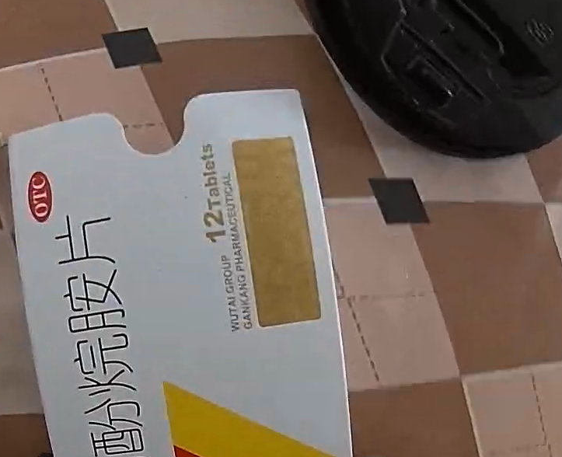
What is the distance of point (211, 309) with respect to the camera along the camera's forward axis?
0.122m

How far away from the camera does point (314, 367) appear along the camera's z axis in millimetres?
124

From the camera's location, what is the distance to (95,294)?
4.63 inches

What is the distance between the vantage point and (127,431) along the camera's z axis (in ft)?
0.373

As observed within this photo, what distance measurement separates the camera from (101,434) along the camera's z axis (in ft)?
0.369

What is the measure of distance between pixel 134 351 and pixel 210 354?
0.020 meters

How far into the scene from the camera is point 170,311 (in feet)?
0.394

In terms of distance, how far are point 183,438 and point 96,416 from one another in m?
0.024

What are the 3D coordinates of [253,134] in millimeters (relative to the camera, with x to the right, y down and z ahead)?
(-7, -25, 129)

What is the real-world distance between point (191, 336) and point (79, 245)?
38 millimetres

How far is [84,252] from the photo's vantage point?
11.9 cm

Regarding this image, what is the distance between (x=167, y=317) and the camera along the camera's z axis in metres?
0.120

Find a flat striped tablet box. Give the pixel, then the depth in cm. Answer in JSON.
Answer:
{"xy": [190, 354], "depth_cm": 11.9}

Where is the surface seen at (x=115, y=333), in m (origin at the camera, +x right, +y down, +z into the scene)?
(-0.043, 0.027, 0.117)

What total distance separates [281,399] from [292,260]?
3.7 cm

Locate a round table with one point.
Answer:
(484,308)
